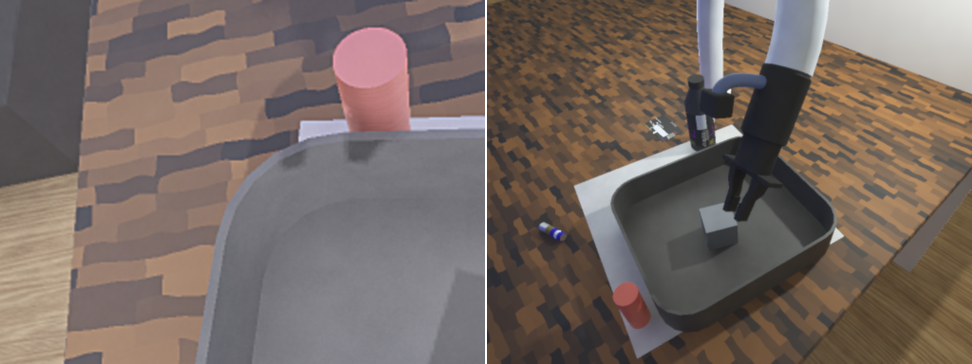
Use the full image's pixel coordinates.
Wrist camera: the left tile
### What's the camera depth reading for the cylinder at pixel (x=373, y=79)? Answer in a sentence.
The cylinder at pixel (x=373, y=79) is at a depth of 22 centimetres.

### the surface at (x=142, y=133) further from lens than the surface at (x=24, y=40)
No.

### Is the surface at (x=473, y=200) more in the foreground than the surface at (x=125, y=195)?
Yes.

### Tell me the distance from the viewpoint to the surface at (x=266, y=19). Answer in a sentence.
In camera coordinates, the surface at (x=266, y=19) has a depth of 36 centimetres.

